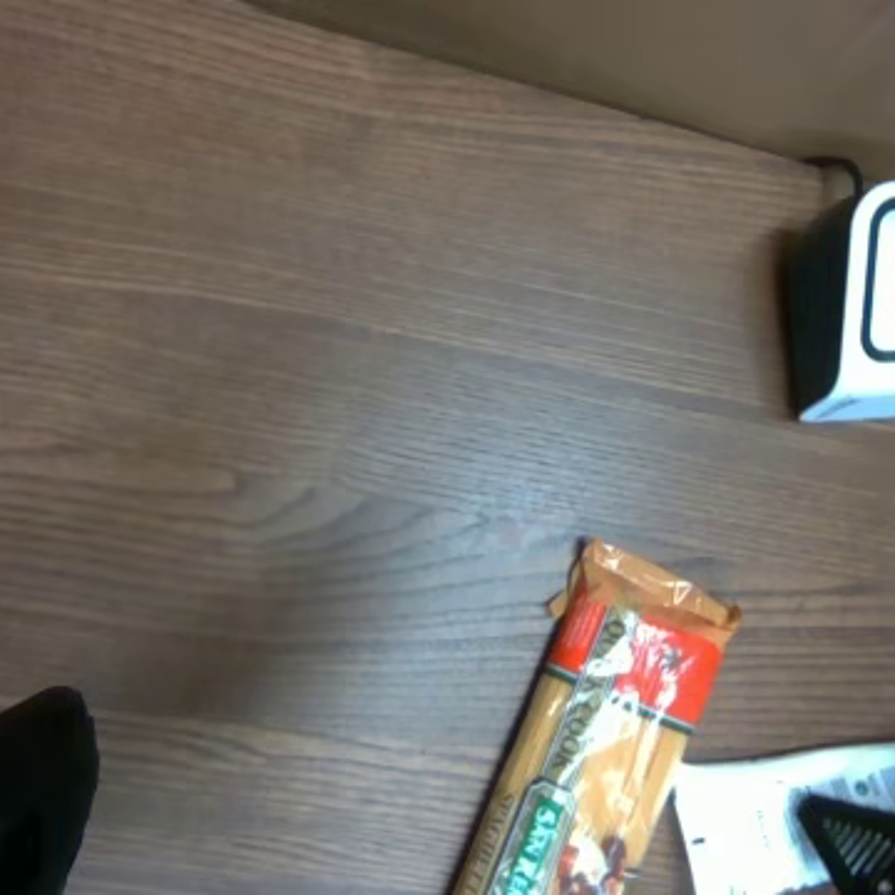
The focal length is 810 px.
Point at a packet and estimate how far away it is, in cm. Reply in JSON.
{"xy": [645, 630], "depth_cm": 42.1}
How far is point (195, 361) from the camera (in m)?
0.420
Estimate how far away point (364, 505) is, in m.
0.428
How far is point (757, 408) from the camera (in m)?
0.482
